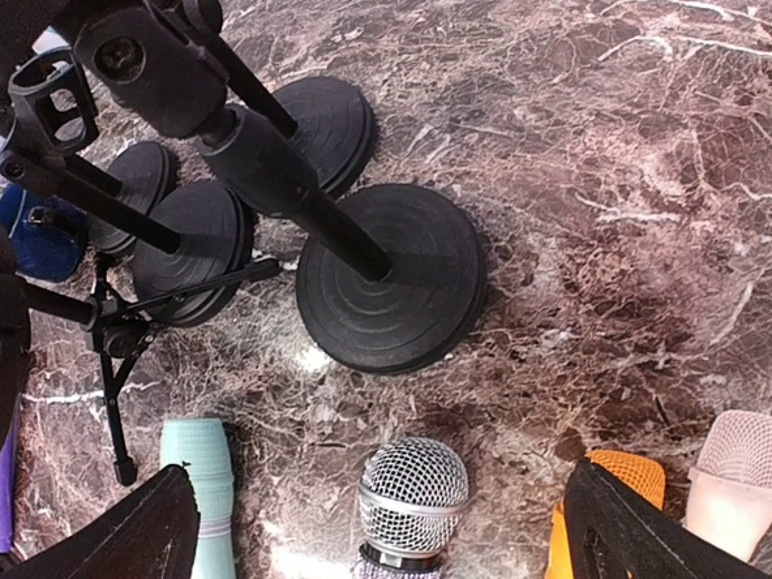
<question>In photo terms, if a rope tied to the blue mug located at (x=46, y=228) is pulled leftwards, does the blue mug located at (x=46, y=228) move away from the centre or toward the centre?</question>
<answer>Away from the centre</answer>
<question>Suppose a toy car drives from the blue mug located at (x=46, y=228) straight to the photo's right side. Does it have to cross the middle of the photo?</question>
<answer>Yes</answer>
